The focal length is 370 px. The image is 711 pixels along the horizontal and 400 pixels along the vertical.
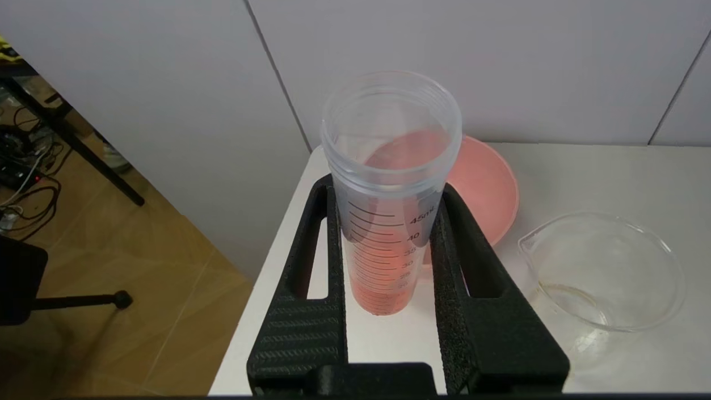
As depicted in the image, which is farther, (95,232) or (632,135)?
(95,232)

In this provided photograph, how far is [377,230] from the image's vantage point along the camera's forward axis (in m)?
0.11

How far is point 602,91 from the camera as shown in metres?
0.35

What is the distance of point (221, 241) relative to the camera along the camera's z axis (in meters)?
0.91

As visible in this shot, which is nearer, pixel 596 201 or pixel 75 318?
pixel 596 201

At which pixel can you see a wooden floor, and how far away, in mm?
(107, 314), 1380 mm

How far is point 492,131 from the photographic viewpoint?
1.394 ft

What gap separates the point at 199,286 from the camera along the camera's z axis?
1.35m

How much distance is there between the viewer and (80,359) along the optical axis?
50.56 inches

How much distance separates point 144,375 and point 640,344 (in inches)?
53.99

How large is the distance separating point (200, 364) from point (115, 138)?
0.84 metres

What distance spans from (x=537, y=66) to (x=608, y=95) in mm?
77

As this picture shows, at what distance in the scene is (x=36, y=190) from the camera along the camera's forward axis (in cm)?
201.5

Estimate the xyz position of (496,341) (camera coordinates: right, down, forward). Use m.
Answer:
(0.026, 0.027, 0.069)

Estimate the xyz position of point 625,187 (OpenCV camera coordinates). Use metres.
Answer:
(0.267, -0.012, 0.361)

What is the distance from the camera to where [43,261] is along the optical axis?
40.99 inches

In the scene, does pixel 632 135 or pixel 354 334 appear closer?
pixel 354 334

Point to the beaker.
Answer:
(604, 276)

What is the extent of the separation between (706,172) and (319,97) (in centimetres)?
40.4

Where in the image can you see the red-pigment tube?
[390,190]
